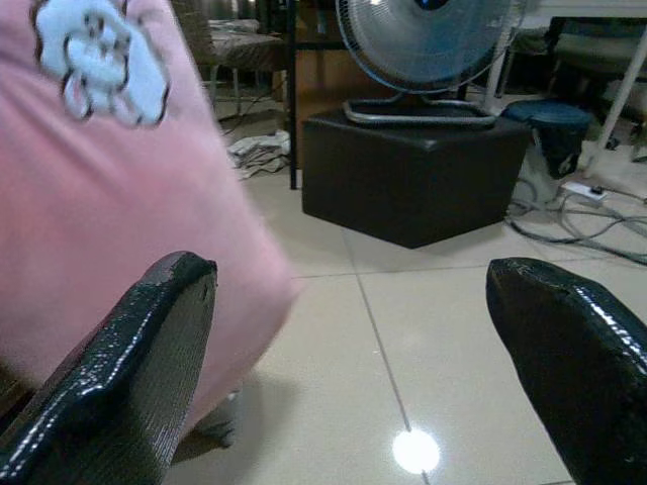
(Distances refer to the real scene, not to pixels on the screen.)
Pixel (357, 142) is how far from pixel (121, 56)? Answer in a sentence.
Pixel (357, 142) lies at a distance from pixel (121, 56) of about 77.1 centimeters.
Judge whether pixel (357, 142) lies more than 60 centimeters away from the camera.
yes
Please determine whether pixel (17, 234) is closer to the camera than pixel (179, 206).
yes
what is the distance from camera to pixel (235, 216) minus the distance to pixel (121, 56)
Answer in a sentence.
Pixel (235, 216) is farther from the camera than pixel (121, 56) by 7.8 centimeters.
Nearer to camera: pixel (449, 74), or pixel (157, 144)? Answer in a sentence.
From the camera's viewpoint, the closer of pixel (449, 74) and pixel (157, 144) is pixel (157, 144).
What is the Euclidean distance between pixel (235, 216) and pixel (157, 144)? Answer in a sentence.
The Euclidean distance from pixel (235, 216) to pixel (157, 144) measures 8.5 centimeters.
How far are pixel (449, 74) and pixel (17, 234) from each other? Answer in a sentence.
The Euclidean distance from pixel (449, 74) to pixel (17, 234) measures 93.6 centimeters.
